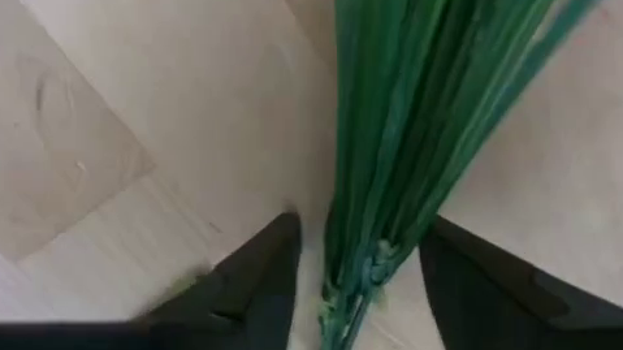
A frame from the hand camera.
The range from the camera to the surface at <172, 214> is 3.4 inches.
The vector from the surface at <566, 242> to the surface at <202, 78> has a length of 3.4 inches.
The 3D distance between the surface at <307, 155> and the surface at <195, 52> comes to 1.1 inches.
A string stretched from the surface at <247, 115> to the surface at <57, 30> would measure 1.4 inches.
